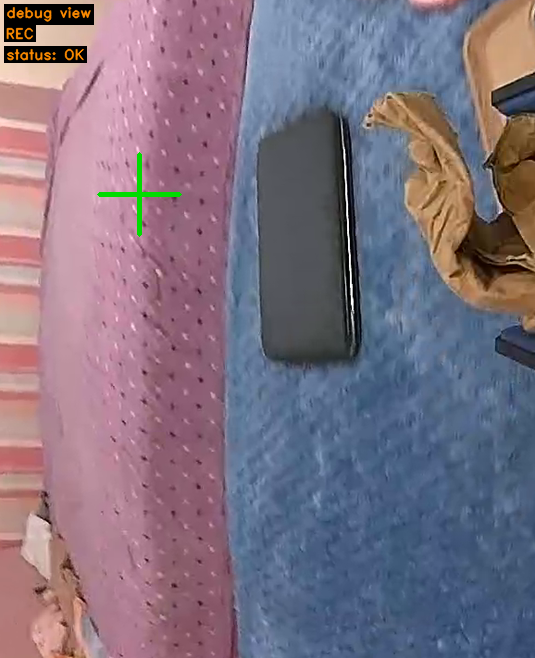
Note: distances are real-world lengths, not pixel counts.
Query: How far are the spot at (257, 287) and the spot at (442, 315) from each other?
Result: 16.5 centimetres
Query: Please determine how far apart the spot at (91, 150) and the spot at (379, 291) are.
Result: 110.2 centimetres
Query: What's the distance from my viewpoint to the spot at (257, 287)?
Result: 40.6 centimetres
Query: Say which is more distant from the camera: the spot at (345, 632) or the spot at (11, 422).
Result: the spot at (11, 422)
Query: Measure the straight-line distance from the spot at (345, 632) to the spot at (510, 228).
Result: 32.4 centimetres
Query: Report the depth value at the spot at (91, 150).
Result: 123.5 centimetres
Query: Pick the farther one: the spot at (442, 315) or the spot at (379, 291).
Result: the spot at (379, 291)
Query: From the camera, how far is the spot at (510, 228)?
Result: 10.2 centimetres
